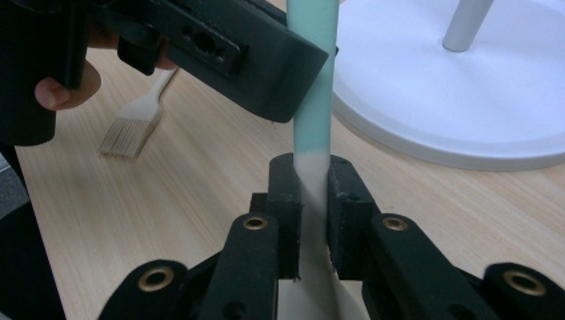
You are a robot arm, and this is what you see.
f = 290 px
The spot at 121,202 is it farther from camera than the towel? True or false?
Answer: towel not visible
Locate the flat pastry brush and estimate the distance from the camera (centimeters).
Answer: 133,126, 20.9 cm
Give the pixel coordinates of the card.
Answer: not found
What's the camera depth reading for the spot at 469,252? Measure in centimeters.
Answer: roughly 14.1 cm
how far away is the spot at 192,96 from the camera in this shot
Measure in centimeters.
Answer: roughly 22.8 cm
